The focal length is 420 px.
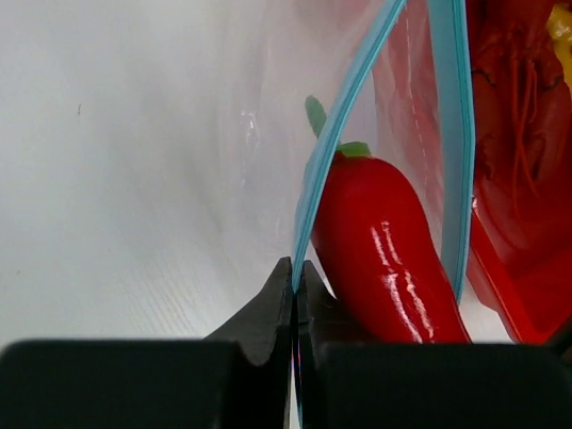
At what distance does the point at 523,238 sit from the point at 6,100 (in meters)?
0.425

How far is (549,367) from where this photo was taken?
3.1cm

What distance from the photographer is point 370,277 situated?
10.3 cm

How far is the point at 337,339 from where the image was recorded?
7.9 centimetres

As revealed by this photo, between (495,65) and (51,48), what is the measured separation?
0.337 m

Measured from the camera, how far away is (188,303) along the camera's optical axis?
327 mm

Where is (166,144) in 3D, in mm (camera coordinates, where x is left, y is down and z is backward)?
(93, -55, -327)

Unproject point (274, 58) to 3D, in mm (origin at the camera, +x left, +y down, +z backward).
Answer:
(9, -125, -332)

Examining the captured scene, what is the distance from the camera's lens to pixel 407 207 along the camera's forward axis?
0.107 meters

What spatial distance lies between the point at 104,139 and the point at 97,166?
0.021m

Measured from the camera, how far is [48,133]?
32.2cm

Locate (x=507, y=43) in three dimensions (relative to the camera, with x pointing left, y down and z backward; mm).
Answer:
(-164, -127, -299)

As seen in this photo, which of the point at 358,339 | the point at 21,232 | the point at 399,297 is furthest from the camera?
the point at 21,232

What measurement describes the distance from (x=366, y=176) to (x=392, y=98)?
8.61 inches

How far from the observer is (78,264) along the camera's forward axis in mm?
323

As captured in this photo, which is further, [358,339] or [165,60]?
[165,60]

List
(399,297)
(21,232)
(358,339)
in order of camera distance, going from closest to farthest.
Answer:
1. (358,339)
2. (399,297)
3. (21,232)

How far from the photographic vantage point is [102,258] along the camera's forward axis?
324mm

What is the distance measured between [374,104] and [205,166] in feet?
0.452

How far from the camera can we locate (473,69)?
0.307 meters

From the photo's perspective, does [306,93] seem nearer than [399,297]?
No

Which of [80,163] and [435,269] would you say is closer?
[435,269]

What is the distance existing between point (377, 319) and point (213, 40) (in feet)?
0.954
